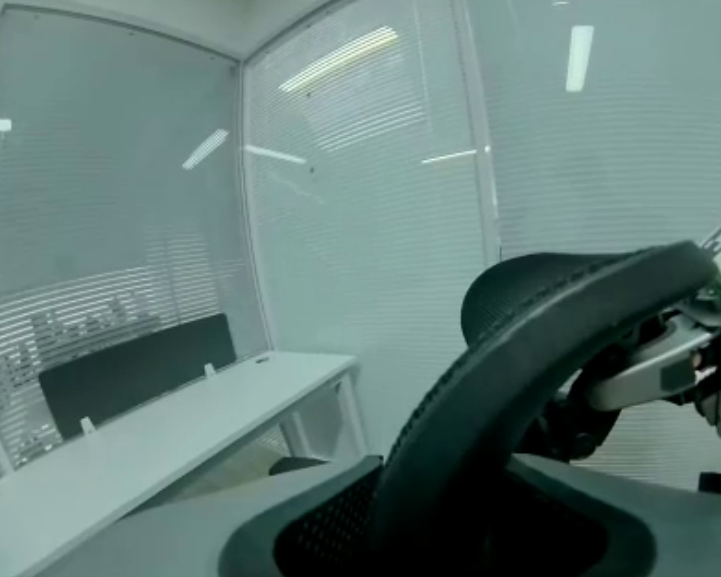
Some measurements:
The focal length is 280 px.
<question>Tell me the distance from the viewpoint to the spot at pixel (336,100). In centimetres, please.</question>
<answer>111.4</answer>
<question>I need to know which of the spot at pixel (401,196) and the spot at pixel (323,187) is farther from the camera.</question>
<answer>spot at pixel (323,187)</answer>
<question>Estimate the distance between the camera and the spot at pixel (369,139). In centimetres, please.</question>
<answer>104.5</answer>
<question>How far does the camera sit from the spot at pixel (419,382) in centimetres?</question>
<answer>105.8</answer>
<question>distance from camera to the spot at pixel (640,471) in centimetres?</question>
<answer>56.1</answer>
<question>Give the depth of the spot at pixel (248,472) relative to the camera. In centimetres, please.</question>
<answer>139.3</answer>
<question>Find the real distance, not the image one, between the spot at pixel (369,139) and the spot at pixel (401,196). In centimetres, please.</question>
<answer>27.4</answer>
